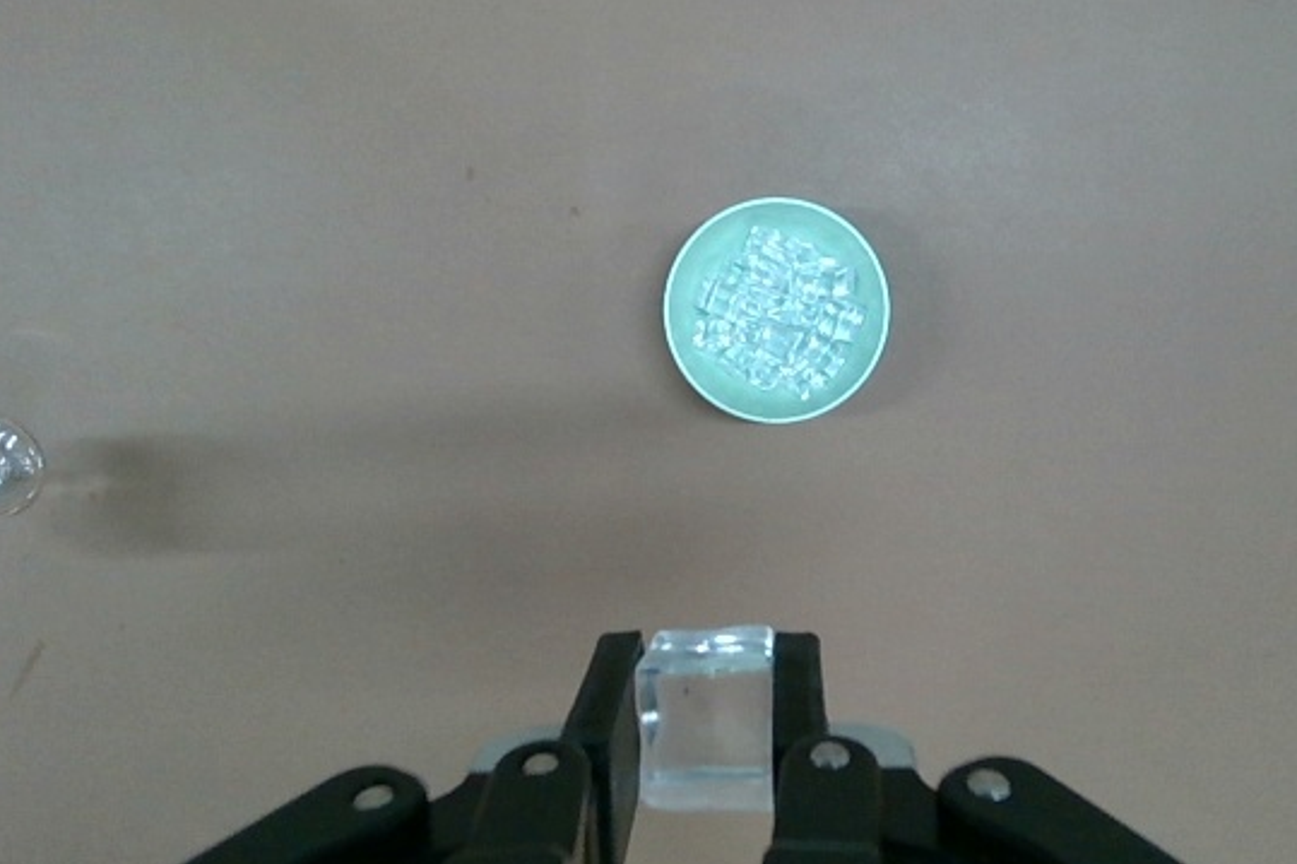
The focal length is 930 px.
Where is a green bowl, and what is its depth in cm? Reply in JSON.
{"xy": [718, 244], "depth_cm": 57.3}
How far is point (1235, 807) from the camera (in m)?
0.642
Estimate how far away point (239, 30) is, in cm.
58.9
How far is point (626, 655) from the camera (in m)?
0.149
